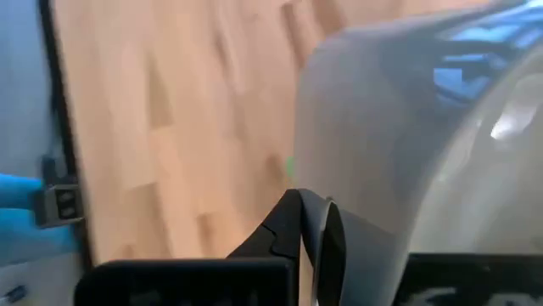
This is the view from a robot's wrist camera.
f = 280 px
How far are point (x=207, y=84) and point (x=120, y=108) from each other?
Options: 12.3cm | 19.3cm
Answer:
12.3cm
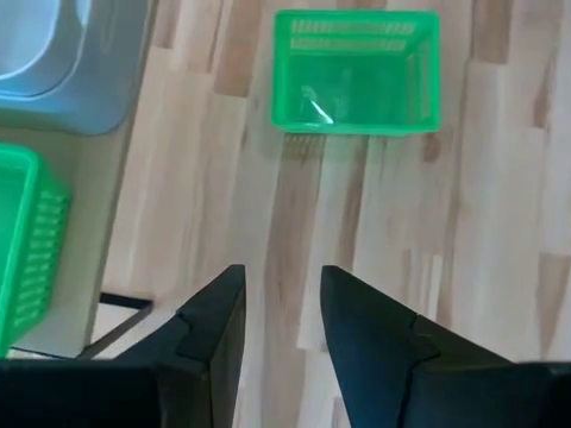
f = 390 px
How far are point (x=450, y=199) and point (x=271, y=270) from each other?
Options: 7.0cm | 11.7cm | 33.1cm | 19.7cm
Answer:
19.7cm
